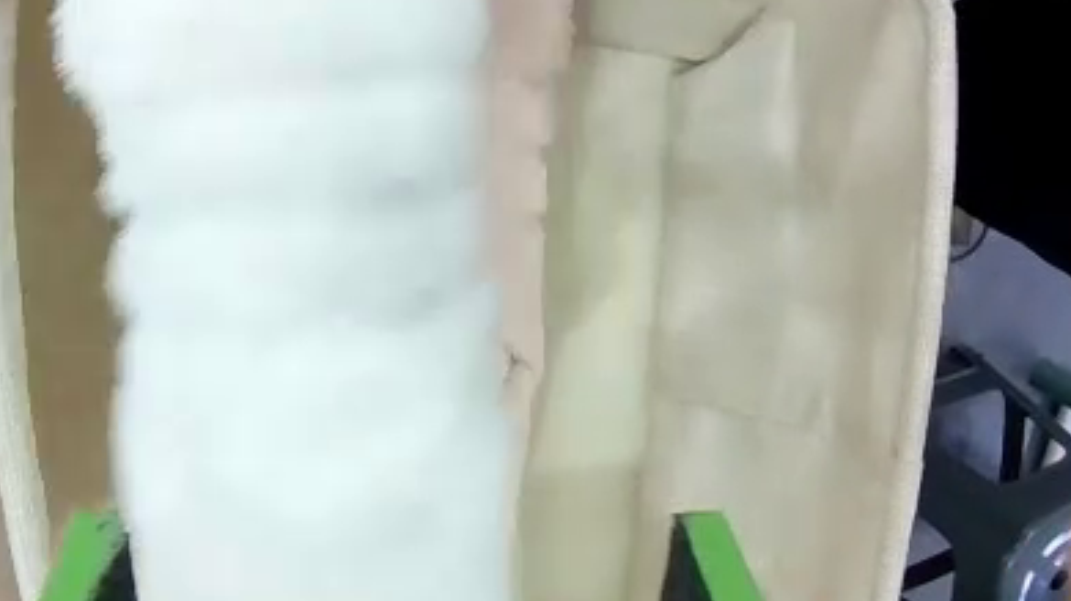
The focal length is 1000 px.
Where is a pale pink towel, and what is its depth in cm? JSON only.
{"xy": [531, 9], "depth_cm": 22.5}
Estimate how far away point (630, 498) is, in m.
0.36
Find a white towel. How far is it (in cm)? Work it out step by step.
Location: (308, 396)
Edge pixels: (120, 365), (498, 334)
Apparent size = sqrt((498 - 120)^2 + (365 - 334)^2) = 379 px
Actual size: about 6.9 cm
Distance = focal length * actual size / apparent size = 1000 * 6.9 / 379 = 18.2 cm
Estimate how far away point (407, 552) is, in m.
0.18
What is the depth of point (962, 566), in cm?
111.7
